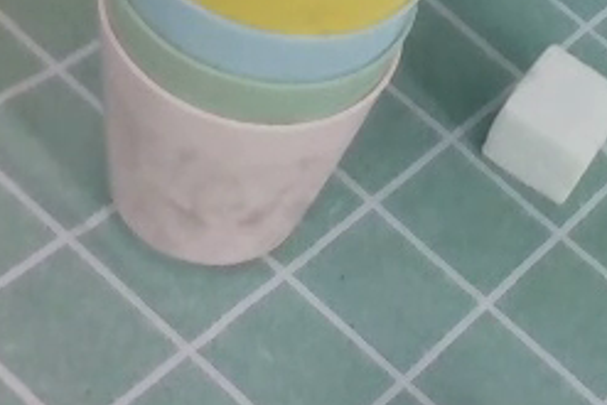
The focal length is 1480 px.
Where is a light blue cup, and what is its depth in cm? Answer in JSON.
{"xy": [251, 52], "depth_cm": 35.3}
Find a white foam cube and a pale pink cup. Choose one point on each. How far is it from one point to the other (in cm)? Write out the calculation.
White foam cube: pixel (561, 109), depth ≈ 48.7 cm
Pale pink cup: pixel (207, 187), depth ≈ 40.9 cm
Difference across the image ≈ 10.4 cm
Depth difference = 48.7 - 40.9 = 7.8 cm
Straight-line distance = √(difference across the image² + depth difference²) = √(10.4² + 7.8²) = 13.0 cm
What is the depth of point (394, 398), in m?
0.45
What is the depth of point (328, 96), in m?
0.38
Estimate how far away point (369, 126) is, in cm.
50.2
